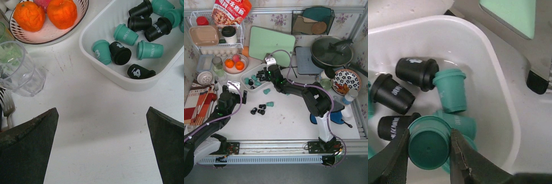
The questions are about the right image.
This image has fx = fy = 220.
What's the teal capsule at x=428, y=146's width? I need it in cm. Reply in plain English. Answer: Edge to edge, the teal capsule at x=428, y=146 spans 2.2 cm.
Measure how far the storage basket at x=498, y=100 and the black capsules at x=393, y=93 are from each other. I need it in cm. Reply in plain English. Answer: The straight-line distance between the storage basket at x=498, y=100 and the black capsules at x=393, y=93 is 10.4 cm.
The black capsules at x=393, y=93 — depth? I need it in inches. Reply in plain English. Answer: The black capsules at x=393, y=93 appears at a camera distance of 9.0 in.
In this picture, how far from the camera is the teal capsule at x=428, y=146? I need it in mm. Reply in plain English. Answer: Measured from the camera, the teal capsule at x=428, y=146 is 125 mm away.
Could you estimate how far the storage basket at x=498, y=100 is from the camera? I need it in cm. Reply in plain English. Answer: The camera sees the storage basket at x=498, y=100 at a depth of 19.7 cm.
